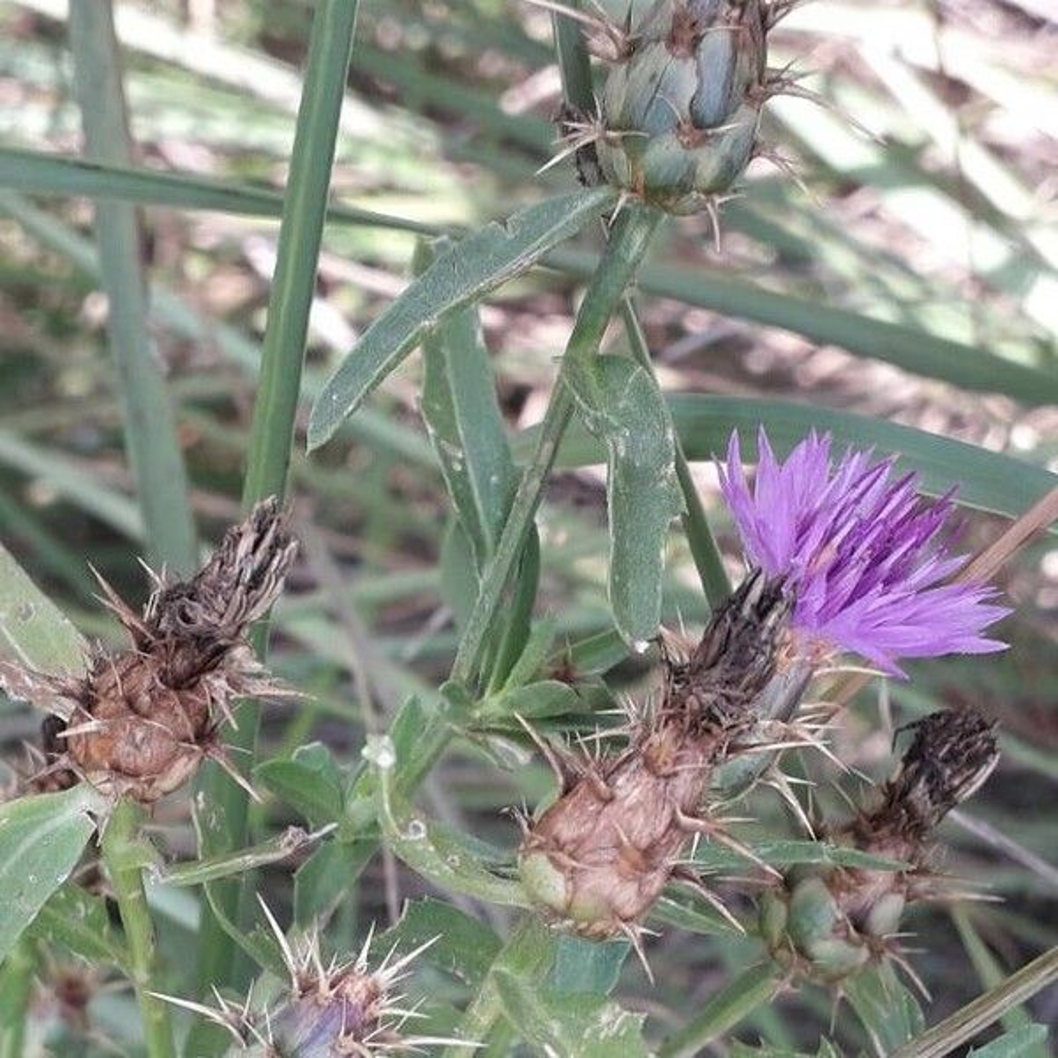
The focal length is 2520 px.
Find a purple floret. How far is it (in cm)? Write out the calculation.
Location: (857, 552)
Edge pixels: (730, 450), (988, 651)
Span in pixels = √((988 − 730)² + (651 − 450)²) = 327 px
Actual span ≈ 2.4 cm
Distance from the camera = focal length × actual span ÷ span in pixels = 2520 × 2.4 ÷ 327 = 18.5 cm
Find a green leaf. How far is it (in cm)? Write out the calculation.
Location: (468, 422)
Edge pixels: (436, 242), (482, 566)
Span in pixels = √((482 − 436)² + (566 − 242)²) = 327 px
Actual span ≈ 2.7 cm
Distance from the camera = focal length × actual span ÷ span in pixels = 2520 × 2.7 ÷ 327 = 20.8 cm
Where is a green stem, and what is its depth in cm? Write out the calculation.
Location: (558, 422)
Edge pixels: (455, 679), (639, 207)
Span in pixels = √((639 − 455)² + (679 − 207)²) = 507 px
Actual span ≈ 3.8 cm
Distance from the camera = focal length × actual span ÷ span in pixels = 2520 × 3.8 ÷ 507 = 18.9 cm
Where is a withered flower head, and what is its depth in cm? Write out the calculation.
Location: (651, 778)
Edge pixels: (559, 919), (778, 584)
Span in pixels = √((778 − 559)² + (919 − 584)²) = 400 px
Actual span ≈ 2.7 cm
Distance from the camera = focal length × actual span ÷ span in pixels = 2520 × 2.7 ÷ 400 = 17.0 cm
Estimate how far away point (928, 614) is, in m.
0.184
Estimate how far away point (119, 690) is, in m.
0.177
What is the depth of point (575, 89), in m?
0.204
